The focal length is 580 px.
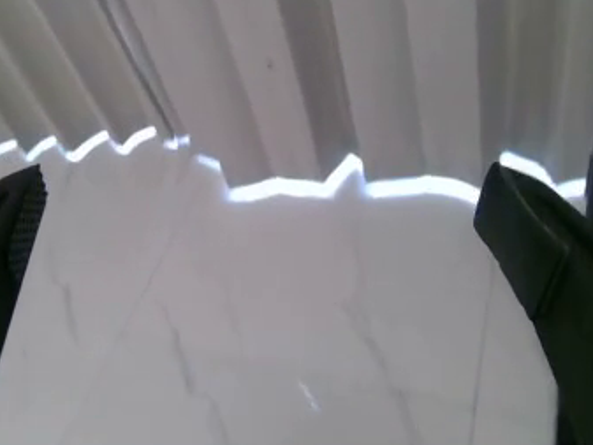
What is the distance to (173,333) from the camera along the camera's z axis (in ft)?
4.248

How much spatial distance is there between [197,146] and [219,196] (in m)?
0.186

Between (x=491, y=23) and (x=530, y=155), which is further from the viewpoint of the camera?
(x=530, y=155)

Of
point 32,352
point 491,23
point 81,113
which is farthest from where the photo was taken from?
point 81,113

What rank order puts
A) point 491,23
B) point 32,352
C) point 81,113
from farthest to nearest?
point 81,113 > point 32,352 > point 491,23

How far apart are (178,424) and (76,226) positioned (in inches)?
28.07

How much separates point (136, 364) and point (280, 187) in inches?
22.64

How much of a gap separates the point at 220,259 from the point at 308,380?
1.276 feet

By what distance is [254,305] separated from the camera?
1.303 meters

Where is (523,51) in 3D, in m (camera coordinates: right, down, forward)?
(0.436, -0.333, 1.167)

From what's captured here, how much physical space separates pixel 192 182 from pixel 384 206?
0.535m

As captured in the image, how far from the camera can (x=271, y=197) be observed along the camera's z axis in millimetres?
1496

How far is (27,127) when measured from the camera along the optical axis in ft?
5.911

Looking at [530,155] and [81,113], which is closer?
[530,155]

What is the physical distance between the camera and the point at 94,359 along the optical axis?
1.288 m

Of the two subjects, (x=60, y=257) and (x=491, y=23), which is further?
(x=60, y=257)

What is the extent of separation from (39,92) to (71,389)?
0.907m

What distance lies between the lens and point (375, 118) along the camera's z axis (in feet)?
4.406

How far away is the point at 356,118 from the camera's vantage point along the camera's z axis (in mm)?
1349

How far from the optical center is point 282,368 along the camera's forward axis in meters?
1.194

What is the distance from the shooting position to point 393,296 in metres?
1.249

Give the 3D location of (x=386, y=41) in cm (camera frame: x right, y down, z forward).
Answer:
(18.0, -36.9, 118.8)

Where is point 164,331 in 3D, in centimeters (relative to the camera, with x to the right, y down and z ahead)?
(-30.3, 25.2, 130.3)
